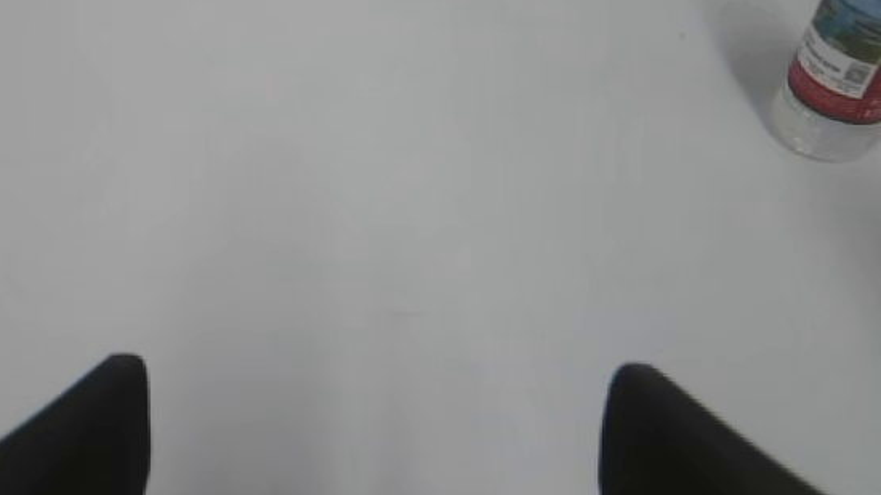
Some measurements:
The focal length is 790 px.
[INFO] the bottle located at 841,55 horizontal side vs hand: right
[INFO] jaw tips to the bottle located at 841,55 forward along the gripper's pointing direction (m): 0.31
